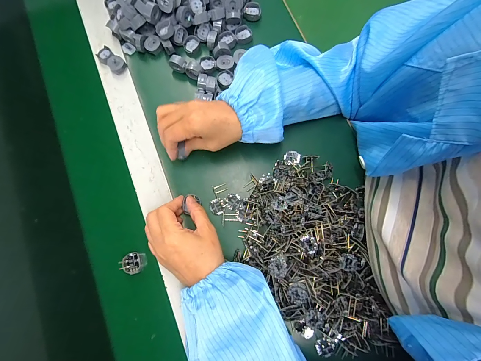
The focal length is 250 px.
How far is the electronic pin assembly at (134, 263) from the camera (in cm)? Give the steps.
Opposite edges: (118, 263), (147, 263)
True size ≈ 4.2 cm
Apparent size = 147 - 118 = 29 px
Distance from the camera = focal length · true size / apparent size = 250 · 4.2 / 29 = 36.2 cm
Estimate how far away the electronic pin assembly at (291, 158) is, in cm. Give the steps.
Opposite edges: (283, 158), (300, 158)
True size ≈ 2.7 cm
Apparent size = 300 - 283 = 17 px
Distance from the camera = focal length · true size / apparent size = 250 · 2.7 / 17 = 39.7 cm
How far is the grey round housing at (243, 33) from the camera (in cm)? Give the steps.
Opposite edges: (243, 24), (243, 44)
True size ≈ 3.4 cm
Apparent size = 44 - 24 = 20 px
Distance from the camera = focal length · true size / apparent size = 250 · 3.4 / 20 = 42.5 cm
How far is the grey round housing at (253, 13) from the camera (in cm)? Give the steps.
Opposite edges: (251, 1), (251, 22)
True size ≈ 3.6 cm
Apparent size = 22 - 1 = 21 px
Distance from the camera = focal length · true size / apparent size = 250 · 3.6 / 21 = 42.9 cm
